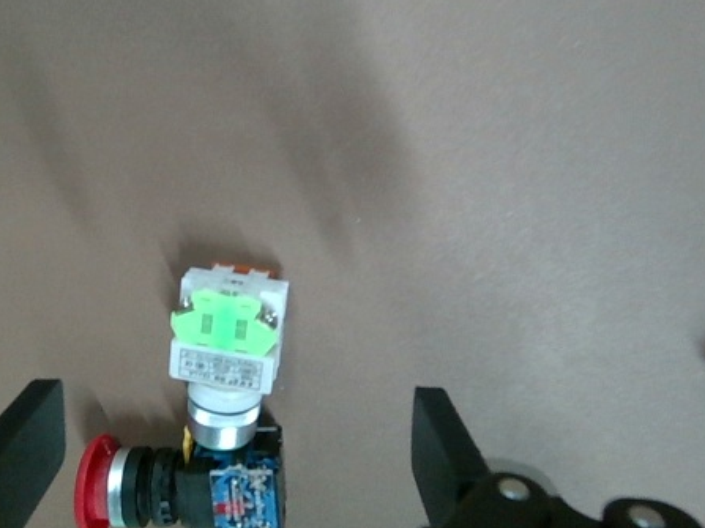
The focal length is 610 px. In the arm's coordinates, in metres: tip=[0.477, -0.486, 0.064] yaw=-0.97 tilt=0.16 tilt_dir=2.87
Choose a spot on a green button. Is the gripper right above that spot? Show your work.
Green button: at (227, 352)
Where the gripper would land: (262, 353)
Error right in the picture ≈ -0.012 m
Error up in the picture ≈ 0.000 m
Picture right, in the arm's axes = (cos(yaw), sin(yaw)) = (cos(-0.97), sin(-0.97)) = (0.565, -0.825)
Picture up, in the arm's axes = (-sin(yaw), cos(yaw)) = (0.825, 0.565)
Move = error right * picture right + error up * picture up = -0.012 * (0.565, -0.825) + 0.000 * (0.825, 0.565) = (-0.007, 0.010) m
New position = tip + move = (0.477, -0.486) + (-0.007, 0.010) = (0.470, -0.476) m
Length of the move = sqrt((-0.007)^2 + 0.010^2) = 0.012 m
Lined up (within 0.02 m)? 0.012 < 0.02, so yes
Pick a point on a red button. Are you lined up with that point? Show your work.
Red button: at (183, 494)
Where the gripper would land: (262, 353)
Error right in the picture ≈ -0.033 m
Error up in the picture ≈ -0.060 m
Picture right, in the arm's axes = (cos(yaw), sin(yaw)) = (cos(-0.97), sin(-0.97)) = (0.565, -0.825)
Picture up, in the arm's axes = (-sin(yaw), cos(yaw)) = (0.825, 0.565)
Move = error right * picture right + error up * picture up = -0.033 * (0.565, -0.825) + (-0.060) * (0.825, 0.565) = (-0.068, -0.007) m
New position = tip + move = (0.477, -0.486) + (-0.068, -0.007) = (0.409, -0.493) m
Length of the move = sqrt((-0.068)^2 + (-0.007)^2) = 0.068 m
Lined up (within 0.02 m)? 0.068 >= 0.02, so no
